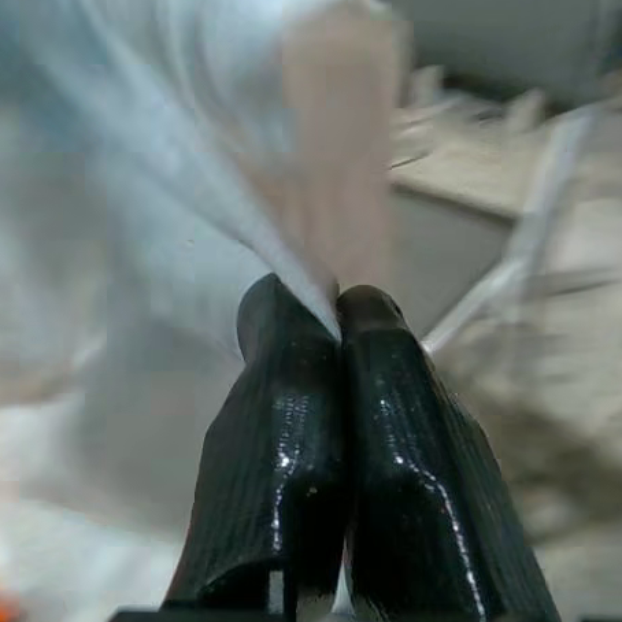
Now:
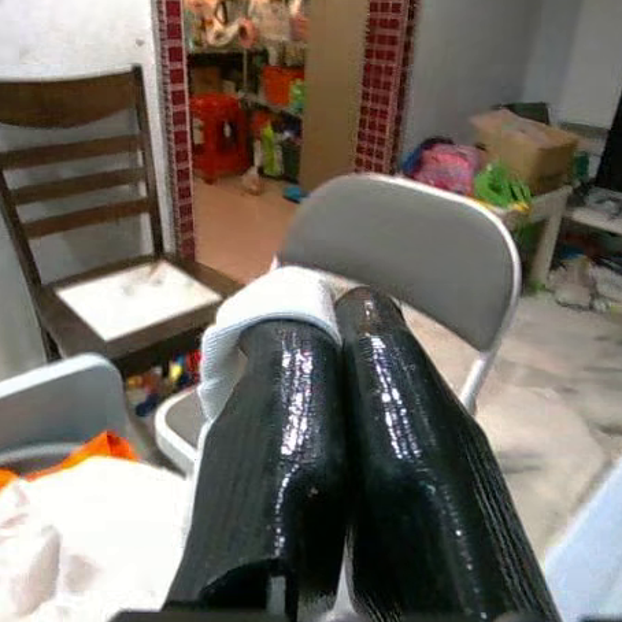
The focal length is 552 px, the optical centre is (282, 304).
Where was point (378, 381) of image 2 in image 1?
on the gripper
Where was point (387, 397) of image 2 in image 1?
on the gripper
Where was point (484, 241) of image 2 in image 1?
out of view
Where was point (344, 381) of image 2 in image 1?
on the gripper
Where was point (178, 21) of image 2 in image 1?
out of view
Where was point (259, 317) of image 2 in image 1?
moved
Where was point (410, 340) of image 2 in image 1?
on the gripper
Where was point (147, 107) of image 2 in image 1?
out of view
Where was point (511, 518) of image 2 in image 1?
on the gripper
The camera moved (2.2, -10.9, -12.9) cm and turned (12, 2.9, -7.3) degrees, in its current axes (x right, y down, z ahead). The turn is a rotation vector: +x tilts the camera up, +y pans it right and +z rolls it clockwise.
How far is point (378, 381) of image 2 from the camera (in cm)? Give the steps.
In image 1: it moves with the camera, so can't triangulate
Estimated depth ≈ 6.9 cm
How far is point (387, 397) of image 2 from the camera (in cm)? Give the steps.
In image 1: it moves with the camera, so can't triangulate
Estimated depth ≈ 6.7 cm
